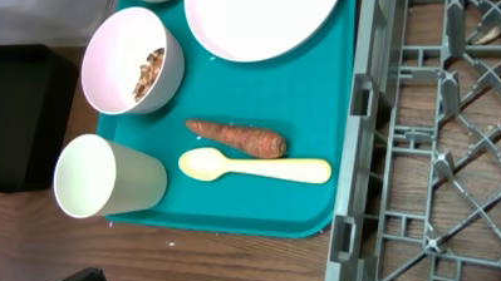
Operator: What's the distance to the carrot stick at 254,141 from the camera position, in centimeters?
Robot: about 38.0 centimeters
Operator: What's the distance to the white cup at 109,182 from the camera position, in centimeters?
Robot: about 36.0 centimeters
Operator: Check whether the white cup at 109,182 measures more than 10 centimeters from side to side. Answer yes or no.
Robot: no
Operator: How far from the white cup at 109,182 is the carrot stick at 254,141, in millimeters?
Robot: about 133 millimeters
